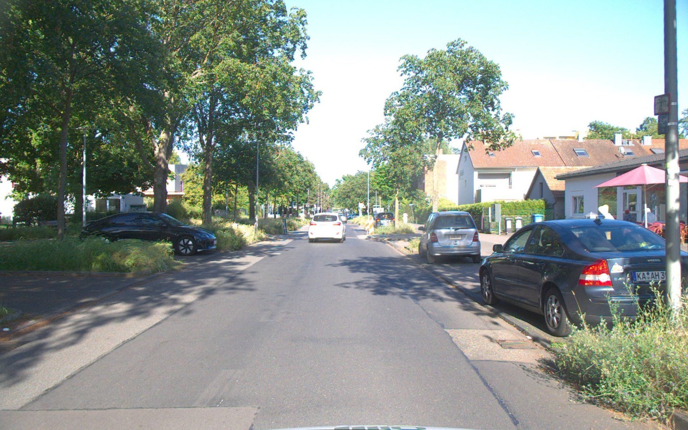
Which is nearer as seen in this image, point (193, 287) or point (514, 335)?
point (514, 335)

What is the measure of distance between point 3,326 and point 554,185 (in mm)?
37092

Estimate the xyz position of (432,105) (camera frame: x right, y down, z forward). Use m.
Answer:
(3.23, -3.92, 22.48)

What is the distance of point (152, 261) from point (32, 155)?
637 inches

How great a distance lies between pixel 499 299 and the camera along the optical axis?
1002 cm

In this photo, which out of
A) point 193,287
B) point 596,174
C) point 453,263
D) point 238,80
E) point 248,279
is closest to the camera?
point 193,287

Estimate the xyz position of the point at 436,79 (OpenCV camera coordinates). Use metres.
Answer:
(3.31, -4.76, 21.92)

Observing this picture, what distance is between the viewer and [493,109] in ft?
78.2

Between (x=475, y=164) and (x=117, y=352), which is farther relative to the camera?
(x=475, y=164)

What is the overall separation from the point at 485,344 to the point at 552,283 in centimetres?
138

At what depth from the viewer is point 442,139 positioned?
24.6m

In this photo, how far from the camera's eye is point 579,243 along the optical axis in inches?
291

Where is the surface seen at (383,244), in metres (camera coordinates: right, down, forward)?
(1.65, 1.53, 27.96)

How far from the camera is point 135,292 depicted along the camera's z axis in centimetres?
1159

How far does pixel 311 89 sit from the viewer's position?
106 feet

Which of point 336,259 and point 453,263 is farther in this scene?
point 336,259

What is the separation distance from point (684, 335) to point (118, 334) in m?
6.52

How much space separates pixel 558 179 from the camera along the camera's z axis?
1565 inches

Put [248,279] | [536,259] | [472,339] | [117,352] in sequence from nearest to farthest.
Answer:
[117,352] → [472,339] → [536,259] → [248,279]

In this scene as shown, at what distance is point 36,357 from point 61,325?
1862 millimetres

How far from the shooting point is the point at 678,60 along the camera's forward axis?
19.9 ft

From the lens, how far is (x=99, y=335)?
25.0 ft

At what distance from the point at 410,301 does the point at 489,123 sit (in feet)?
49.6
